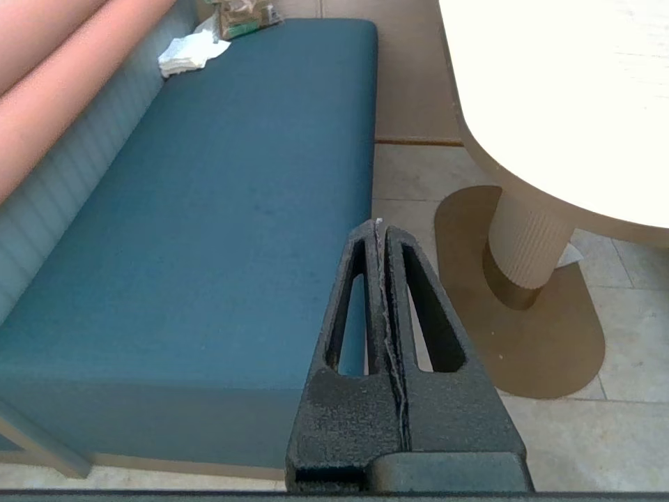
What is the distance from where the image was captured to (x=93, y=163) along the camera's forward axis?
0.855 meters

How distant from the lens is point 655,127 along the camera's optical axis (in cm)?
43.6

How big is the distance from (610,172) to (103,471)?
1.015 meters

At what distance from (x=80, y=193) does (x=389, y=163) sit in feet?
3.816

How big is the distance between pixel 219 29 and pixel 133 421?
1.120 metres

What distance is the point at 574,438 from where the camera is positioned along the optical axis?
3.430 feet

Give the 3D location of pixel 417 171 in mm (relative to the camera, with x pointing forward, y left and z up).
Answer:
(1707, -313, 295)

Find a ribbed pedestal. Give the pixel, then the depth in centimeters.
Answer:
[527, 240], 107.7 centimeters

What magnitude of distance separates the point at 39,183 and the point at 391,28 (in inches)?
47.63

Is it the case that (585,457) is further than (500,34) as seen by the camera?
Yes

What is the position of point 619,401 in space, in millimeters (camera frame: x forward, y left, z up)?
(1107, -699, -370)

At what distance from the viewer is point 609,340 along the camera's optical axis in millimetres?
1225

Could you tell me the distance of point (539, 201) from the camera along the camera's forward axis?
1.216 ft

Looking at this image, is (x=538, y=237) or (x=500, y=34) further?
(x=538, y=237)

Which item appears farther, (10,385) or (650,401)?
(650,401)

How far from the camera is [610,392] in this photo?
1125 mm

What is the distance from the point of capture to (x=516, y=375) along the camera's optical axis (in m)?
1.125

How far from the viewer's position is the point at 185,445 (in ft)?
2.472
